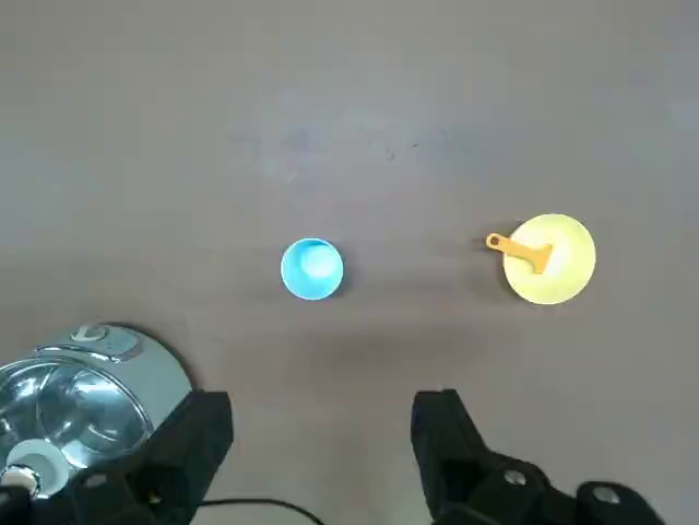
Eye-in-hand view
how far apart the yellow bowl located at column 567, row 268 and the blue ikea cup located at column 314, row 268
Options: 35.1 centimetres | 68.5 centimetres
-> 35.1 centimetres
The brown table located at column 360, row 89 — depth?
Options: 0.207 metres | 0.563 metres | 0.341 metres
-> 0.563 metres
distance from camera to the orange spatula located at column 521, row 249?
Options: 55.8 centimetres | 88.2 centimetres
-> 55.8 centimetres
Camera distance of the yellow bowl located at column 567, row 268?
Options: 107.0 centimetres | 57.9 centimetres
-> 57.9 centimetres
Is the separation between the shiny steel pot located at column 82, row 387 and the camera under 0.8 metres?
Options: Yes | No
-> Yes
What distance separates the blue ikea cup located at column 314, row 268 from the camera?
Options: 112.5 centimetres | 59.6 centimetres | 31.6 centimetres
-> 59.6 centimetres
